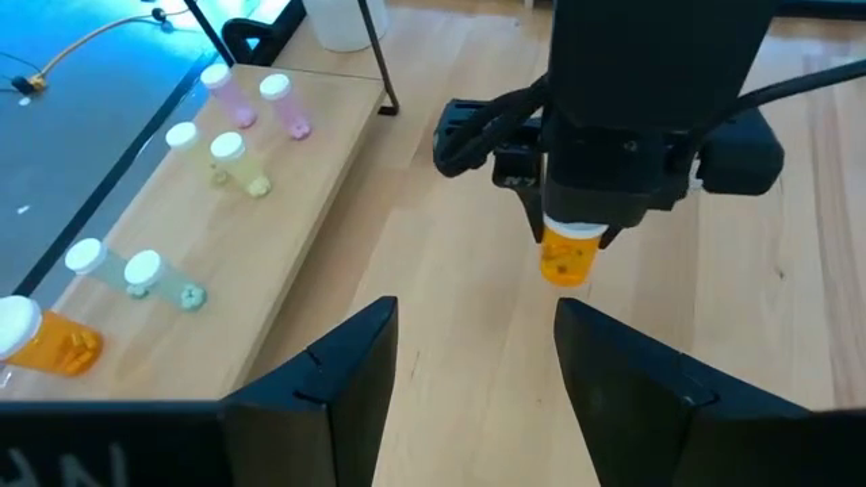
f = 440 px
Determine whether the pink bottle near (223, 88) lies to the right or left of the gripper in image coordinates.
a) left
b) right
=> a) left
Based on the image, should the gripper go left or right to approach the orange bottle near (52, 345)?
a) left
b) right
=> a) left
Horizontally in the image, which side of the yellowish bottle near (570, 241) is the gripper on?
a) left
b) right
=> a) left
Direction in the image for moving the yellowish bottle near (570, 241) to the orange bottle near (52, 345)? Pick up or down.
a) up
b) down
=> b) down
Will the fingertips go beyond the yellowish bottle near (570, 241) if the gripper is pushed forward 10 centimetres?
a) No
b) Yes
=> a) No
